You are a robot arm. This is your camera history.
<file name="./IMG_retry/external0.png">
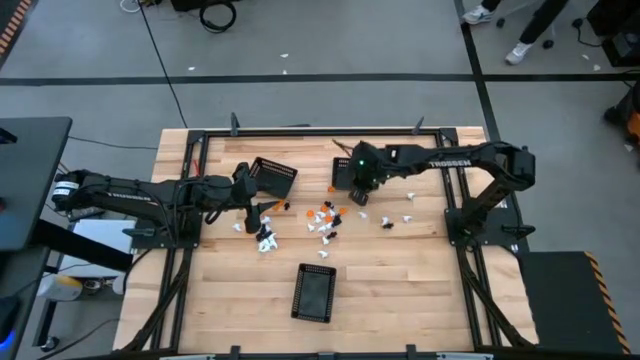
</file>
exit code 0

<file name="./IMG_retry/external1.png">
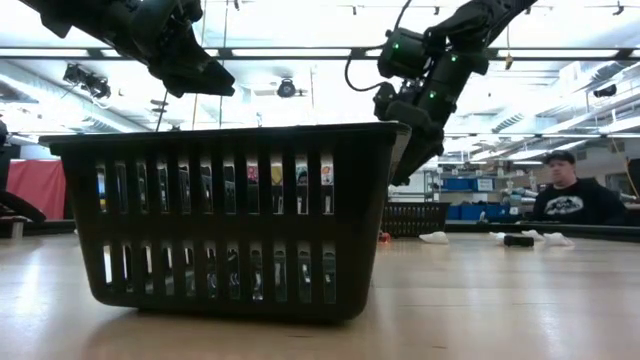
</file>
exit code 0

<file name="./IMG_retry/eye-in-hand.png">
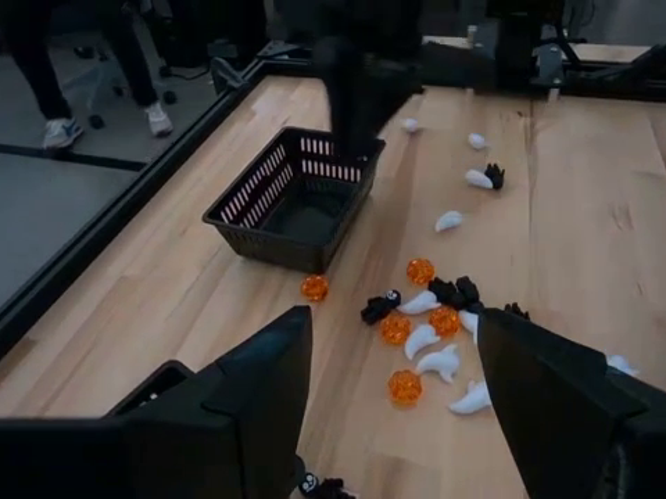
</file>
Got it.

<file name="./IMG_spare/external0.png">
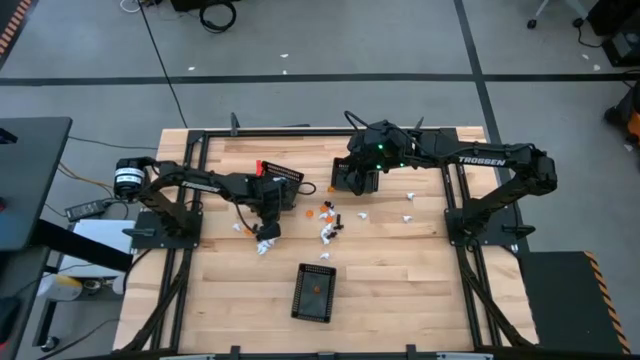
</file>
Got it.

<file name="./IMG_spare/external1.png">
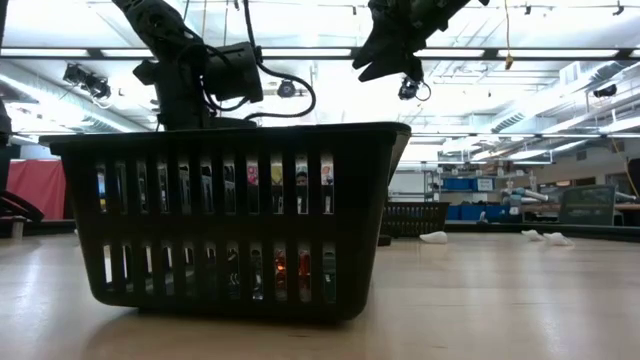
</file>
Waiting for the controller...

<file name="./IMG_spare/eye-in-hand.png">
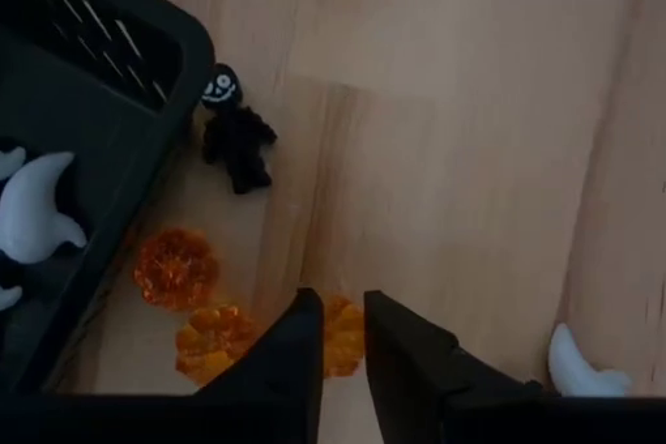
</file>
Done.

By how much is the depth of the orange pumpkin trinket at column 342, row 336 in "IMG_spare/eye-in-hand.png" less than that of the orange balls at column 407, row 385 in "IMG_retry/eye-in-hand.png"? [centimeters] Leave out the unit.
18.8
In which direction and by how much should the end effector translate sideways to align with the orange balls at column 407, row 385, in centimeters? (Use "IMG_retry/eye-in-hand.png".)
right by 1.8
